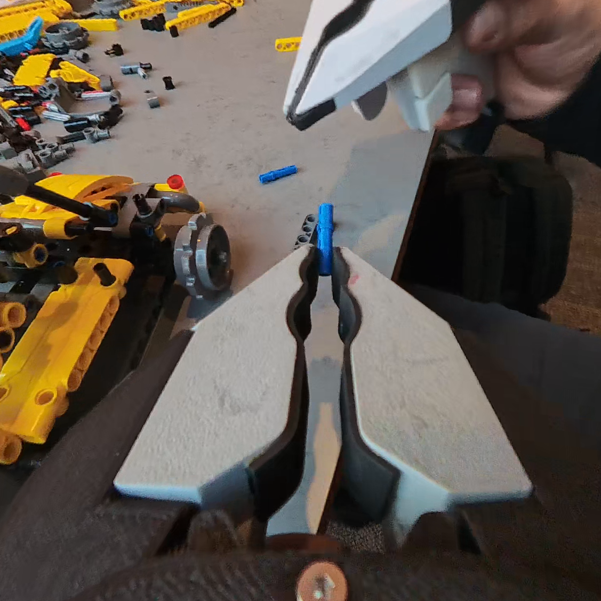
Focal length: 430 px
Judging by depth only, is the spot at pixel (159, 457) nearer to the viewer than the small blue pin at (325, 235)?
Yep
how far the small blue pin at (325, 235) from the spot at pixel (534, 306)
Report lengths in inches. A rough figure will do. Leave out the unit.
30
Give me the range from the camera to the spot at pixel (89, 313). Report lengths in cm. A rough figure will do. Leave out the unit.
16
